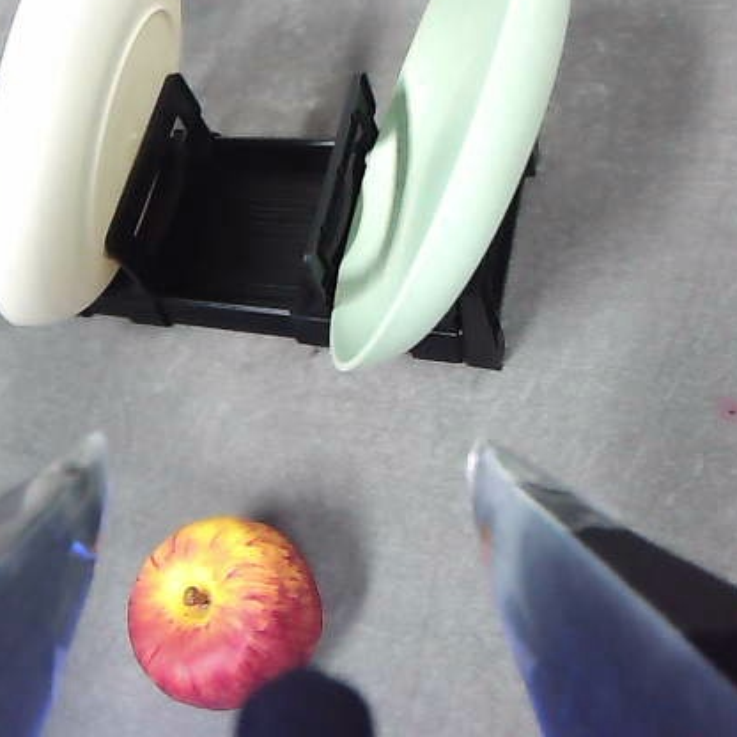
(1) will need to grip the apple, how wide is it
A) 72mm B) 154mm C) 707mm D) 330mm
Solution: A)
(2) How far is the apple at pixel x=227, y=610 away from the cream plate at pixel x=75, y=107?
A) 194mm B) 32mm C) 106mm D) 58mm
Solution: A)
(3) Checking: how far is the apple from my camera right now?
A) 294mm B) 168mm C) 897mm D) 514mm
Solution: A)
